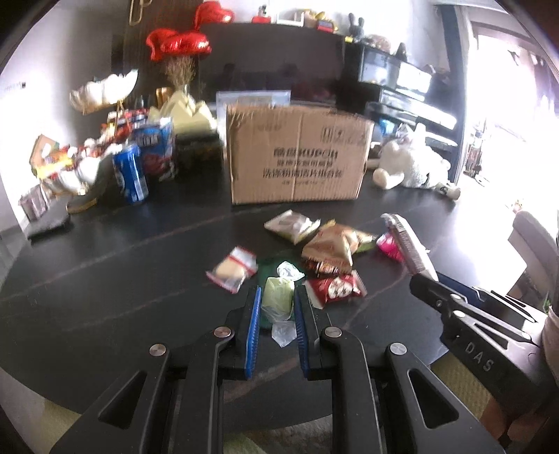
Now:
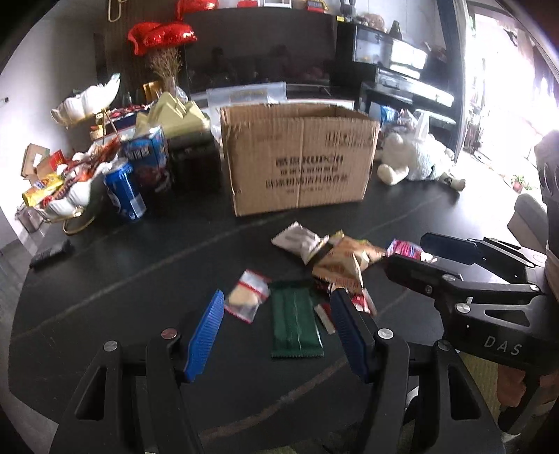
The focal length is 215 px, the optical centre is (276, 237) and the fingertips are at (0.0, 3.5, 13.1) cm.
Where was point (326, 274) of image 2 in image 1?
[315, 254]
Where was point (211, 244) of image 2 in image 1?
[206, 225]
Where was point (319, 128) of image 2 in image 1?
[315, 122]
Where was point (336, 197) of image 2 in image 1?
[330, 193]
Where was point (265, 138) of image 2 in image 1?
[264, 128]
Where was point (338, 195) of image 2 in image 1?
[332, 191]
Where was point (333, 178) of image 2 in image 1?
[328, 174]
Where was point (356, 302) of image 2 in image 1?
[345, 280]
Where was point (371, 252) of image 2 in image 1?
[361, 234]
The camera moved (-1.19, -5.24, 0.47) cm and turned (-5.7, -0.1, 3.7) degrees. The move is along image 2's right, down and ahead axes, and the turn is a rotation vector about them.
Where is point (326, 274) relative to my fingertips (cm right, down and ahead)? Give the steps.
Match in image 1: (315, 254)
Lens distortion: small
Without the rotation = (315, 254) rotated by (5.7, 0.1, -3.7) degrees = (316, 230)
Shift in y = 230 − 274 = -44 px
Pixels from centre = 230 − 237 = -7 px
Depth = (focal length × move down − pixels from centre × move ahead) ÷ shift = (215 × (-5.24) − (-7) × 0.47) ÷ (-44) = (-1126.6 − (-3.29)) ÷ (-44) = -1123.31 ÷ (-44) = 25.5 cm
Right of the camera ≈ 6.1 cm
Down from the camera ≈ 4.6 cm
From the fingertips = (right, down, depth) − fingertips = (6.1, 4.6, 25.5) − (0.0, 3.5, 13.1) = (6.1, 1.1, 12.4) cm
Between the fingers? no
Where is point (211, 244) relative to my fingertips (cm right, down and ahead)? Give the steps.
Match in image 1: (206, 225)
Lens distortion: small
Without the rotation = (206, 225) rotated by (5.7, 0.1, -3.7) degrees = (204, 208)
Shift in y = 208 − 244 = -36 px
Pixels from centre = 208 − 237 = -29 px
Depth = (focal length × move down − pixels from centre × move ahead) ÷ shift = (215 × (-5.24) − (-29) × 0.47) ÷ (-36) = (-1126.6 − (-13.63)) ÷ (-36) = -1112.97 ÷ (-36) = 30.9 cm
Right of the camera ≈ -9.7 cm
Down from the camera ≈ 1.1 cm
From the fingertips = (right, down, depth) − fingertips = (-9.7, 1.1, 30.9) − (0.0, 3.5, 13.1) = (-9.7, -2.4, 17.8) cm
Between the fingers? no
